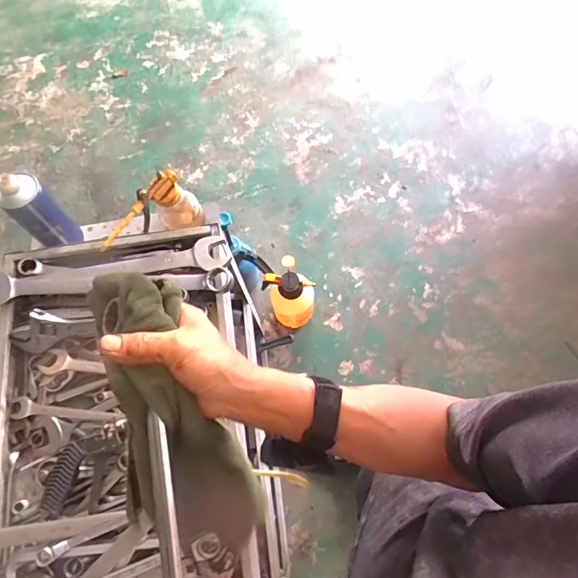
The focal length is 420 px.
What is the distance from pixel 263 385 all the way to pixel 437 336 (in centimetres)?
114.0

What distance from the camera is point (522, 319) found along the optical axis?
135.7cm

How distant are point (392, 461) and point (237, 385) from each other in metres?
0.155

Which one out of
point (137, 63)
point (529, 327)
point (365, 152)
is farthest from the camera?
point (137, 63)

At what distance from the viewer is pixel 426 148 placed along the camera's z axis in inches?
60.24

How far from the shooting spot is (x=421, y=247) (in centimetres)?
145.2

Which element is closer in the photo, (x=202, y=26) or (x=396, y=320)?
(x=396, y=320)

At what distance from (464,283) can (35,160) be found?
1.632m

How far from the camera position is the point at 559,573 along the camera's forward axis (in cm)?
22.5

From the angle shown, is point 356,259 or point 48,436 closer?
point 48,436

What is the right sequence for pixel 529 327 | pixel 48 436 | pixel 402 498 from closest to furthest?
pixel 402 498 < pixel 48 436 < pixel 529 327

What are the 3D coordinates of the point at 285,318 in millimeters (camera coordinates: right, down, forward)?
(-9, 90, 1277)

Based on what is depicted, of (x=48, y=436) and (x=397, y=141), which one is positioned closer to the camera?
(x=48, y=436)

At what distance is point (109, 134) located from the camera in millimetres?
1628

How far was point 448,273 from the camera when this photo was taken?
140.9 cm

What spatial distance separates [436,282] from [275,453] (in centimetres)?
115.3

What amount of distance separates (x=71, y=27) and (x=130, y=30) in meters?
0.246

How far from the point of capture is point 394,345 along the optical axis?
134.5 cm

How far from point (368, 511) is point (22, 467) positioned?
49.4 cm

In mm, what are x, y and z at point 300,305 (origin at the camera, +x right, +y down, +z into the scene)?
(34, 50, 1273)

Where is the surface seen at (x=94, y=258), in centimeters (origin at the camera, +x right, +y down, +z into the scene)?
(-30.9, -4.9, 67.0)

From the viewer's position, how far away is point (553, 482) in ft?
0.815

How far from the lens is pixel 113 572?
20.83 inches
